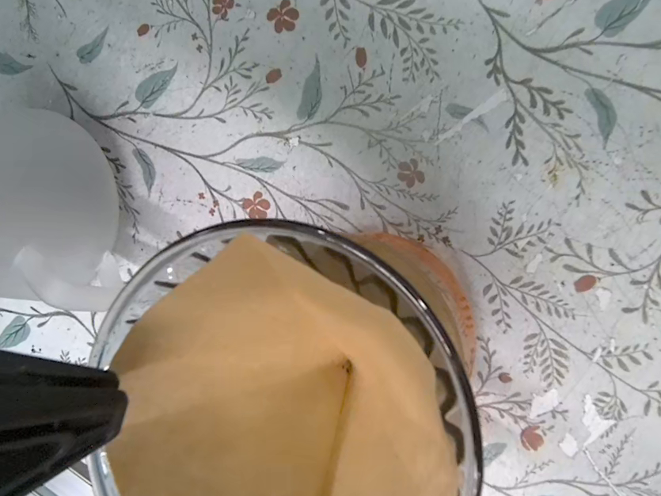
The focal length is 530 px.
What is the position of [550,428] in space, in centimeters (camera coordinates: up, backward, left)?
(-8.8, -26.5, -11.5)

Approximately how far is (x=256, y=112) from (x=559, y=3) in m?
0.16

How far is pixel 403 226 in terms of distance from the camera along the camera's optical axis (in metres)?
0.28

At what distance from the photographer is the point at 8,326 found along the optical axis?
1.170ft

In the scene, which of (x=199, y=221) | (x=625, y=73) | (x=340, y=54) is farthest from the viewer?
(x=199, y=221)

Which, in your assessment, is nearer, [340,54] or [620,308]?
[620,308]

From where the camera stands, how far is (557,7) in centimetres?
25.5

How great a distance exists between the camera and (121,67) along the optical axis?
12.71 inches

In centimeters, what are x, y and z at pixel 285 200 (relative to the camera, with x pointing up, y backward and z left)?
(2.4, -29.9, 2.4)

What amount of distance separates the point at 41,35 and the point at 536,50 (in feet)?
0.94

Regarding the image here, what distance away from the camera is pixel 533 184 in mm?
262

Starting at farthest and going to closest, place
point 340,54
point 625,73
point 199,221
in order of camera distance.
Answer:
1. point 199,221
2. point 340,54
3. point 625,73

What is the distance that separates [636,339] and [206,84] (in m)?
0.26

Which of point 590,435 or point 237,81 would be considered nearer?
point 590,435

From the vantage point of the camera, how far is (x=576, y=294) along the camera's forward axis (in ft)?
0.85

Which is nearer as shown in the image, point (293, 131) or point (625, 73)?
point (625, 73)

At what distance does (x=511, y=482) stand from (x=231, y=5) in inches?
11.20

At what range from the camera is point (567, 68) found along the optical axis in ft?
0.84

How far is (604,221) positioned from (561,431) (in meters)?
0.10

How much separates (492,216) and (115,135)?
222 mm

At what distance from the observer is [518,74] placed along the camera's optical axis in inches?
10.29

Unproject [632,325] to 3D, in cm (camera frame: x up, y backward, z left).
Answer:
(-3.6, -25.2, -15.0)

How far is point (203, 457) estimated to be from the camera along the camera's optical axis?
15.3 cm
